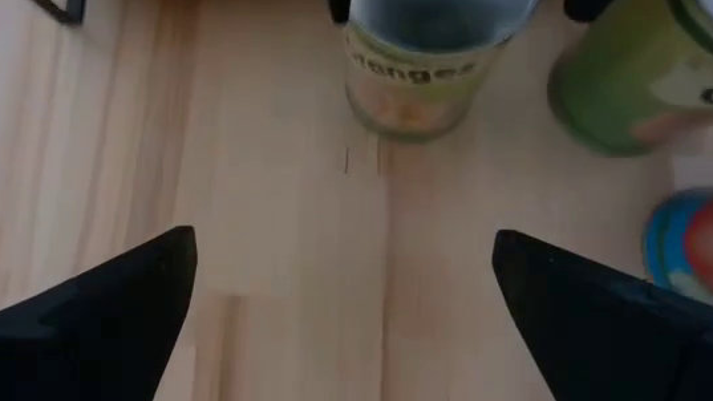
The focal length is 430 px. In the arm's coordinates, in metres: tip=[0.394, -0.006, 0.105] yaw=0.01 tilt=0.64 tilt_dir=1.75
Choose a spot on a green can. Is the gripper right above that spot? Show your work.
Green can: pixel (645, 79)
Spot straight below the gripper: (365, 276)
Gap right in the image ≈ 0.106 m
Gap up in the image ≈ 0.065 m
Image right, in the arm's axes = (cos(yaw), sin(yaw)) = (cos(0.01), sin(0.01)) = (1.000, 0.010)
Image up, in the arm's axes = (-sin(yaw), cos(yaw)) = (-0.010, 1.000)
Move = gap right × image right + gap up × image up = 0.106 × (1.000, 0.010) + 0.065 × (-0.010, 1.000) = (0.105, 0.066) m
Target = tip + move = (0.394, -0.006) + (0.105, 0.066) = (0.499, 0.060) m
Distance to move = √(0.105² + 0.066²) = 0.124 m
Lined up (within 0.02 m)? 0.124 ≥ 0.02, so no
